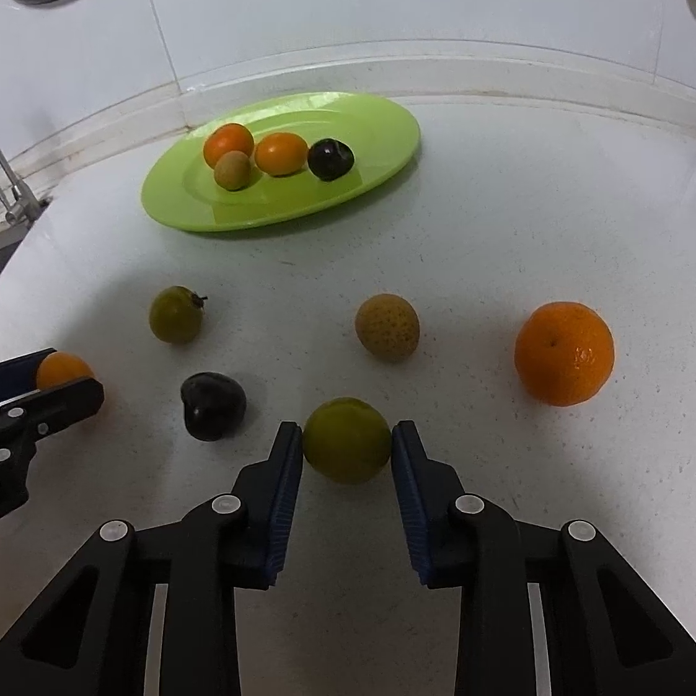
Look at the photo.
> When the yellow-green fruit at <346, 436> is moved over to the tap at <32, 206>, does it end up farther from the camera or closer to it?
farther
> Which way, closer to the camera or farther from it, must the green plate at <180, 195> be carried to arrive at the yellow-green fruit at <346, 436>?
closer
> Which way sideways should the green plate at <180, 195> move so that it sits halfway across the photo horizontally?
right
